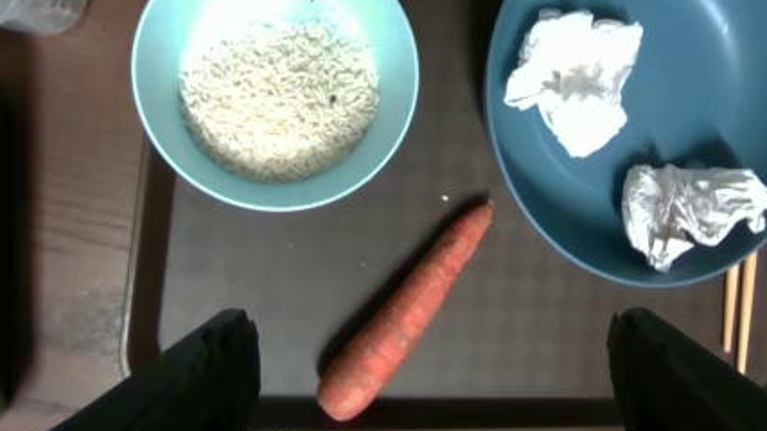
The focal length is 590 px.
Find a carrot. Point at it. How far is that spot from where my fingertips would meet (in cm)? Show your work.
Where the fingertips would meet: at (424, 340), depth ≈ 9.5 cm
Carrot: at (363, 367), depth ≈ 28.2 cm
Ahead = object depth − fingertip depth = 28.2 − 9.5 = 18.7 cm
Right of the fingertips ≈ -3.1 cm
Down from the fingertips ≈ 7.9 cm
Straight-line distance = √(ahead² + right² + down²) = √(18.7² + (-3.1)² + 7.9²) = 20.5 cm
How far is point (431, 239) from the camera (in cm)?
31.6
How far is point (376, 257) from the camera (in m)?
0.31
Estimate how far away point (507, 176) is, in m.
0.28
